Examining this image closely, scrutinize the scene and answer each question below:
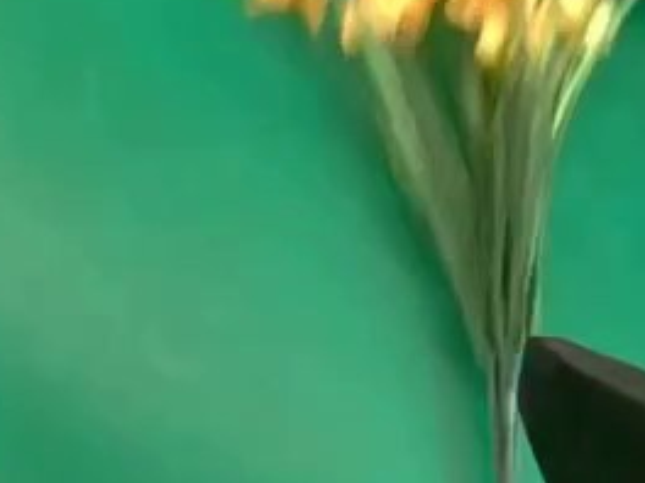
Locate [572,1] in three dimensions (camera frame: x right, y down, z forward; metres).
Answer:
(0.088, -0.087, 0.311)

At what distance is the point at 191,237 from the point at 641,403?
20.8cm

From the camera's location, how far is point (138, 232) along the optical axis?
11.15 inches

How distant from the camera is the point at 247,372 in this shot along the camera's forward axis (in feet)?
0.881

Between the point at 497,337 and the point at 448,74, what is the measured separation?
9.9cm

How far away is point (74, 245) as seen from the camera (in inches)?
11.00

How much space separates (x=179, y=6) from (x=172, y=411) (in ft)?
0.547

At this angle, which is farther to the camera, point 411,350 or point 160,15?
point 160,15

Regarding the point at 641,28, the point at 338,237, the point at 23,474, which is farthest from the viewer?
the point at 641,28

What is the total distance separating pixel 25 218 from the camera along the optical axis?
0.924ft

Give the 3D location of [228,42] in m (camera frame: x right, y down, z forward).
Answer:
(-0.038, -0.080, 0.318)

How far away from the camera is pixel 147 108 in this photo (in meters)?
0.303

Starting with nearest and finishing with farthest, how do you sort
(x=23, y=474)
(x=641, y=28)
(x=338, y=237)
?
(x=23, y=474) → (x=338, y=237) → (x=641, y=28)

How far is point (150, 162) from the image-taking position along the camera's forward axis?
0.967 ft

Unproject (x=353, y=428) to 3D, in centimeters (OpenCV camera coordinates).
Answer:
(0.9, 6.1, 26.5)

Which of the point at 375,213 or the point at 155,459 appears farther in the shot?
the point at 375,213

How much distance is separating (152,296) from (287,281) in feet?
0.156

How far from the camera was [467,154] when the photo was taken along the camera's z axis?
0.293m

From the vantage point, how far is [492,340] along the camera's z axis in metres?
0.280

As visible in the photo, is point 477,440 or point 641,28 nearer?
point 477,440

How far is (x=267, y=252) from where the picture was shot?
28.5 centimetres

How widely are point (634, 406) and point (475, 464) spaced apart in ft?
0.587

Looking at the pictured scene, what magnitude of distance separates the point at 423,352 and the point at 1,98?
0.187 metres
